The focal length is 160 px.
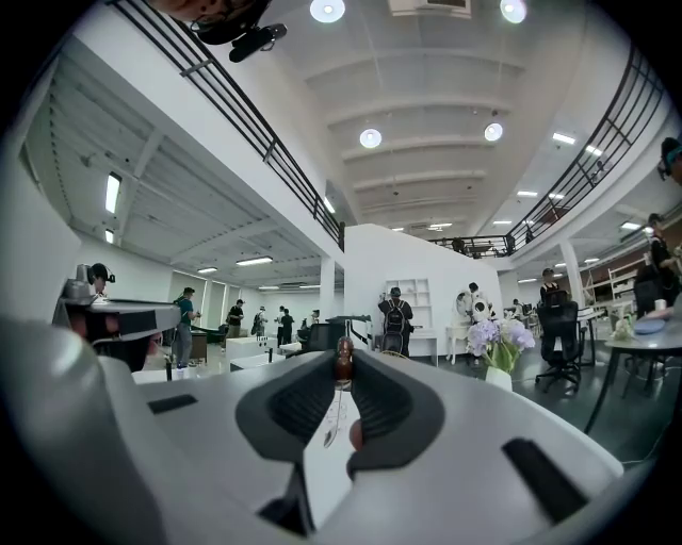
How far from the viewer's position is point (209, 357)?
3637 millimetres

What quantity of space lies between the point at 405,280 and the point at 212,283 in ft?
25.390

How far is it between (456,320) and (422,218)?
705.1 centimetres

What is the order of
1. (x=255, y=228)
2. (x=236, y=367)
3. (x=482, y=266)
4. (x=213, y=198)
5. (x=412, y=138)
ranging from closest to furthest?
1. (x=236, y=367)
2. (x=213, y=198)
3. (x=255, y=228)
4. (x=482, y=266)
5. (x=412, y=138)

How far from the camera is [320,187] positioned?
4.168 meters

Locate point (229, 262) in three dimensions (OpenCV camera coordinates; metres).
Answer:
(-3.824, -0.308, 4.758)

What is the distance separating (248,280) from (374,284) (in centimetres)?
576.7

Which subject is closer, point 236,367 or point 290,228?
point 236,367

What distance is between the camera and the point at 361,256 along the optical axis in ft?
15.092

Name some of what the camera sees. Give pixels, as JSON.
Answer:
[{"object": "spoon", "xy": [343, 365]}]

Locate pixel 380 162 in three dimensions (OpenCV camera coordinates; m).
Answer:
(1.483, -4.320, 5.558)

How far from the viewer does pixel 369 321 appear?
148.43 inches

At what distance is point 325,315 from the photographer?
11.393ft

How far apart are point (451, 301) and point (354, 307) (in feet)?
8.199

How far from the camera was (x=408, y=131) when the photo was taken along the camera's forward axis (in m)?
4.187

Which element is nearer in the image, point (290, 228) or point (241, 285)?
point (290, 228)

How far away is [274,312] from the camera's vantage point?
685.3cm

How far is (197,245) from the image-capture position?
3.390 metres
